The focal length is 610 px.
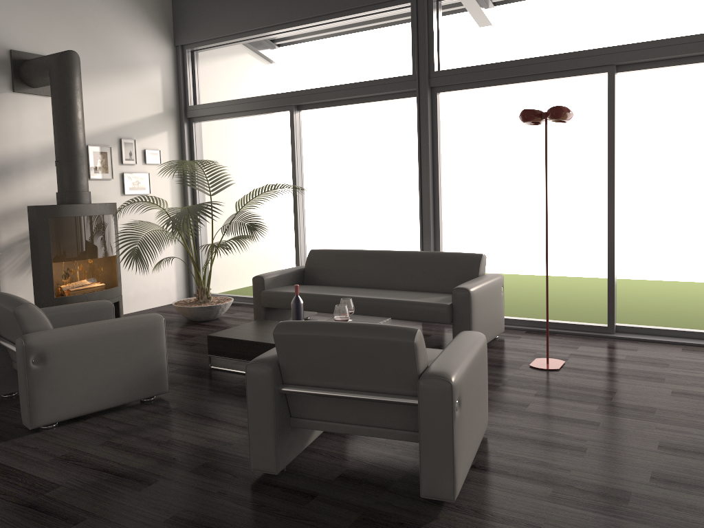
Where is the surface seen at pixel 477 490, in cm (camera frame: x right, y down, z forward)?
(53, 105, 256)

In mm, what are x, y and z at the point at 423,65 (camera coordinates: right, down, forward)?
(664, -1630, 5683)

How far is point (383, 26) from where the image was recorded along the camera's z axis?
26.2 feet

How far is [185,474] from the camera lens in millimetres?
2797

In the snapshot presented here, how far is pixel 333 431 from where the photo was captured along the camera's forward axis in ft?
8.94

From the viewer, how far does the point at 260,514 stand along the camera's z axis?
7.96 feet

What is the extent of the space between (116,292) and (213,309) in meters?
0.93

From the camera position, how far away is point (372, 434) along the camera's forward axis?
105 inches

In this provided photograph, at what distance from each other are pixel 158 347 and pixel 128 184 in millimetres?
3443

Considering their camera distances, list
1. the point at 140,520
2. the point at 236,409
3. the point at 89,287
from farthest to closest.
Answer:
1. the point at 89,287
2. the point at 236,409
3. the point at 140,520

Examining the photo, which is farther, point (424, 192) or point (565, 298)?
point (565, 298)

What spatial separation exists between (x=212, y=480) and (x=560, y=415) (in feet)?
6.21

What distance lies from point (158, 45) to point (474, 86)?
12.5 feet

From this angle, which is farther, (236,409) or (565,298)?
(565,298)

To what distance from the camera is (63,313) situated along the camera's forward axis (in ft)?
13.7

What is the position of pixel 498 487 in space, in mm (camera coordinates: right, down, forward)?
(622, 1048, 2581)

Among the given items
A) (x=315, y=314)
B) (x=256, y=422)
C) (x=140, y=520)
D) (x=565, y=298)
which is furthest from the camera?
(x=565, y=298)

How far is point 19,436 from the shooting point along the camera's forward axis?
3.32 meters

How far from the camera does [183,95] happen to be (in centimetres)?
730

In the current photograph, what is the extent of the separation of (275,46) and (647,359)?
21.7ft

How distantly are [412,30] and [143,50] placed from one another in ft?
10.4

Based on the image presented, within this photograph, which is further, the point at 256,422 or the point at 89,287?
the point at 89,287

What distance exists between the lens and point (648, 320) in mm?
5598
